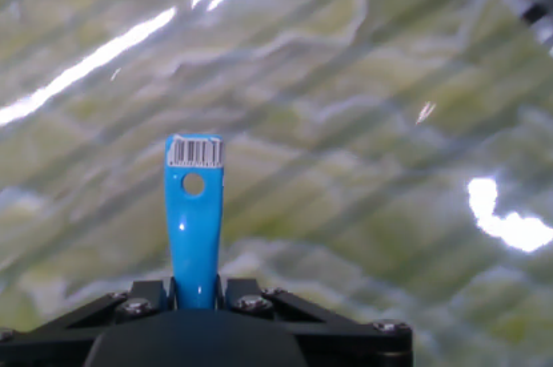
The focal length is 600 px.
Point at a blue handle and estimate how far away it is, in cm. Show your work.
Location: (195, 149)
Edge pixels: (167, 221), (220, 221)
Size in the image = 220 − 167 = 53 px
Physical size ≈ 1.4 cm
Distance = focal length × physical size ÷ size in the image = 600 × 1.4 ÷ 53 = 15.8 cm
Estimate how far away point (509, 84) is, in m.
0.35
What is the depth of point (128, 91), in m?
0.38
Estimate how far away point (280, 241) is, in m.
0.34
